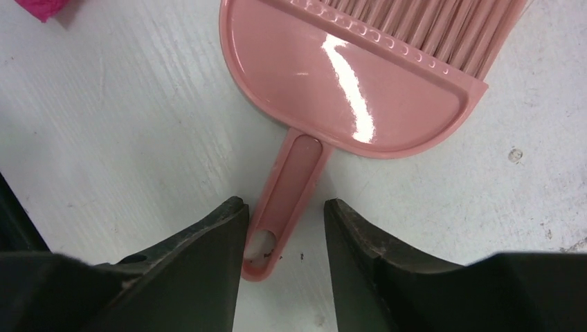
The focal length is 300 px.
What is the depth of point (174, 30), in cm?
13.5
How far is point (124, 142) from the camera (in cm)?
14.5
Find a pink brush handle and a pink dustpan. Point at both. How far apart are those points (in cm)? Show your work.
Pink brush handle: at (304, 153), depth ~ 14.6 cm
Pink dustpan: at (367, 98), depth ~ 14.0 cm
Offset across the image ~ 3.9 cm
Depth offset = 14.6 - 14.0 = 0.6 cm
Straight-line distance = sqrt(offset across the image**2 + depth offset**2) = sqrt(3.9**2 + 0.6**2) = 3.9 cm
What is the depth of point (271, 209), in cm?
15.2
